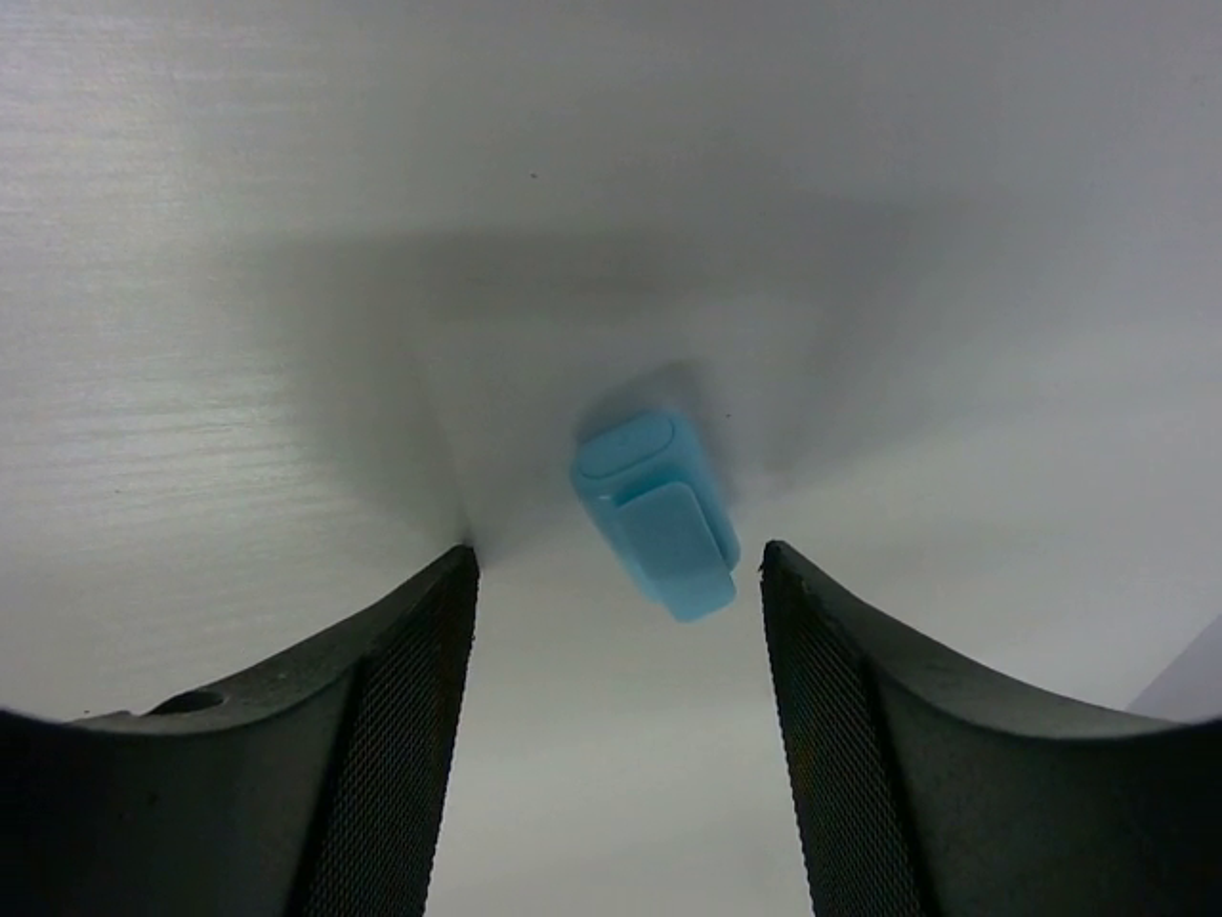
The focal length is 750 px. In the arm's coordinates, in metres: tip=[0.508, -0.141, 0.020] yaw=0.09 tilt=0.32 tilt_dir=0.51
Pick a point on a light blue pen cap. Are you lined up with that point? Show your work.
Light blue pen cap: pixel (655, 512)
Where the gripper would land: (613, 555)
Error right in the picture ≈ 0.005 m
Error up in the picture ≈ 0.020 m
Picture right, in the arm's axes = (cos(yaw), sin(yaw)) = (cos(0.09), sin(0.09)) = (0.996, 0.090)
Picture up, in the arm's axes = (-sin(yaw), cos(yaw)) = (-0.090, 0.996)
Move = error right × picture right + error up × picture up = 0.005 × (0.996, 0.090) + 0.020 × (-0.090, 0.996) = (0.003, 0.020) m
New position = tip + move = (0.508, -0.141) + (0.003, 0.020) = (0.511, -0.121) m
Distance to move = √(0.003² + 0.020²) = 0.02022 m
Lined up (within 0.02 m)? 0.02022 ≥ 0.02, so no
